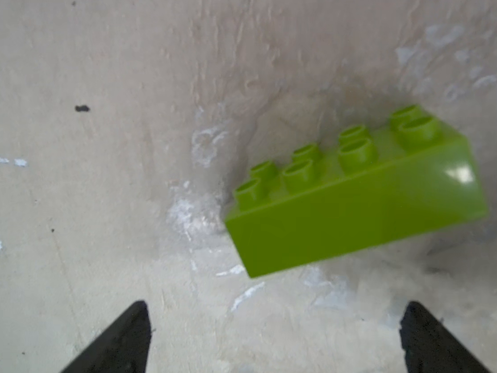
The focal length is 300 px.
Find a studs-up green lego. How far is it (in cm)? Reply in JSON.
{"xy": [378, 188], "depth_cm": 7.2}
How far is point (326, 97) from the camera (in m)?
0.100
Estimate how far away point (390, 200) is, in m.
0.072
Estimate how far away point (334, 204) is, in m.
0.075
